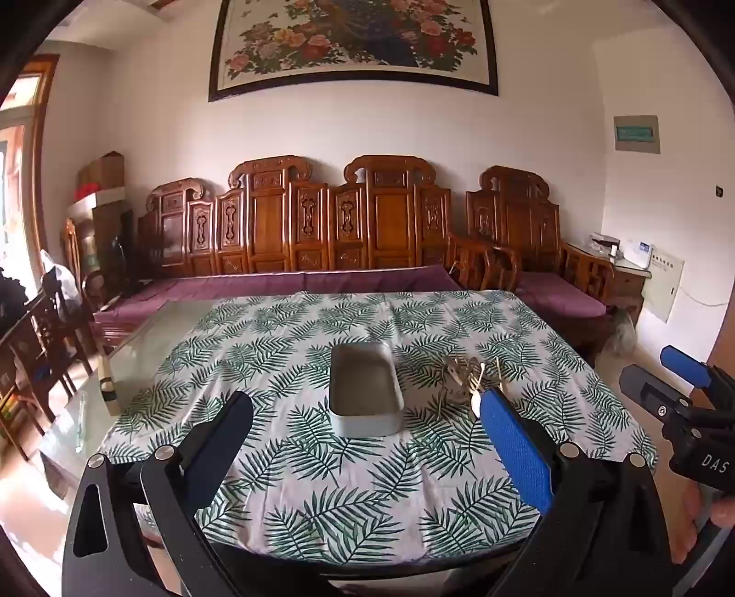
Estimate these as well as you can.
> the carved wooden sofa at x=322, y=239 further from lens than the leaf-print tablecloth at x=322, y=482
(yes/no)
yes
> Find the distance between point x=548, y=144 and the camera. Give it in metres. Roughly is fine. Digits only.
1.37
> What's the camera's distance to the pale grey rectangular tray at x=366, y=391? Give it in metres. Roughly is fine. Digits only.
0.54
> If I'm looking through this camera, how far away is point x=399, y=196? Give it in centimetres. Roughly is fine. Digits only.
150
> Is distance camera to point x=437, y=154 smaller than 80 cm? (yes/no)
no
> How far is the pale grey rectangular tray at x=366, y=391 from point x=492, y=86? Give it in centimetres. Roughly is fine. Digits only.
188
